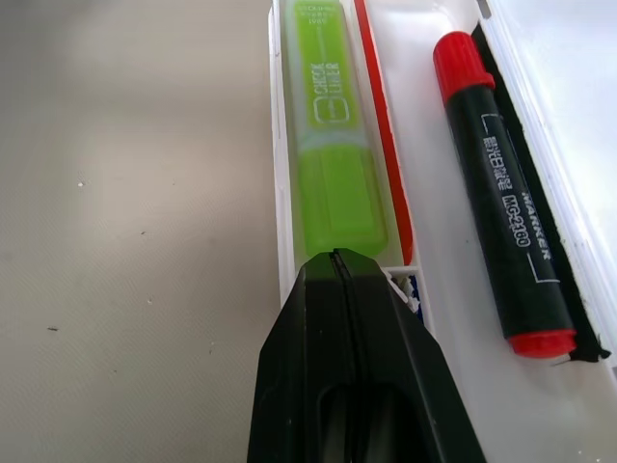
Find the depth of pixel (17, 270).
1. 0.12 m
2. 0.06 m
1. 0.12 m
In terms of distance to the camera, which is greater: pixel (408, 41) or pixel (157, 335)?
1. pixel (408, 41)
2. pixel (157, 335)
1. pixel (408, 41)
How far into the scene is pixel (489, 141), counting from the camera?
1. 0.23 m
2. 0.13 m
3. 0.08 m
2. 0.13 m
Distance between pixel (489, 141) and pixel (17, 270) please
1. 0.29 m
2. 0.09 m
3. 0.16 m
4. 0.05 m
3. 0.16 m
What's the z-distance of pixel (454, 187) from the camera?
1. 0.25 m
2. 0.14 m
2. 0.14 m
